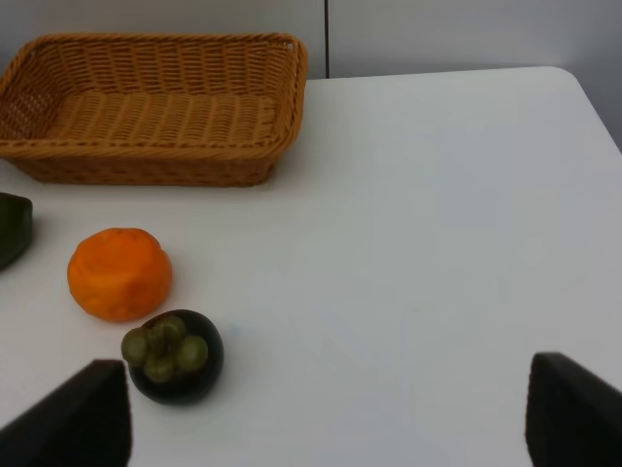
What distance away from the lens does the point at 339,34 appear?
0.673 m

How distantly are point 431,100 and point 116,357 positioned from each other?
414 millimetres

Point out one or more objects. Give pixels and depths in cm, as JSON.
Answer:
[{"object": "mangosteen", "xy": [173, 355], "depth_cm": 37.6}]

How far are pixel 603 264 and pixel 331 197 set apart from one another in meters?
0.231

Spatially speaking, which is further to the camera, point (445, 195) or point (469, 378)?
point (445, 195)

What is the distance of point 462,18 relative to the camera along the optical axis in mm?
654

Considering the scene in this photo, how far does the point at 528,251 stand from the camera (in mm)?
482

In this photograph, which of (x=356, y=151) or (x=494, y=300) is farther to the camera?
(x=356, y=151)

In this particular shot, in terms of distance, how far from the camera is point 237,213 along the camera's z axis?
0.531m

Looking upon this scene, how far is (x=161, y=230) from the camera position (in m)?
0.521

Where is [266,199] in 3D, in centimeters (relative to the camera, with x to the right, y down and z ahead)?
(-3.9, -3.5, 54.2)

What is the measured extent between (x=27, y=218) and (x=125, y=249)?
121 mm

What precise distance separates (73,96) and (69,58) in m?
0.043

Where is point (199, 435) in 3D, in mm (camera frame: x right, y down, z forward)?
(-72, 130, 389)

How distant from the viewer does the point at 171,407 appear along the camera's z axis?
0.403 metres

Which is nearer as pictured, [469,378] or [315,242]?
[469,378]

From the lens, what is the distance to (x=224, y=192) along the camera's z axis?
0.552 metres

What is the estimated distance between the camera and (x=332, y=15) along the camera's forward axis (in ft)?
2.153
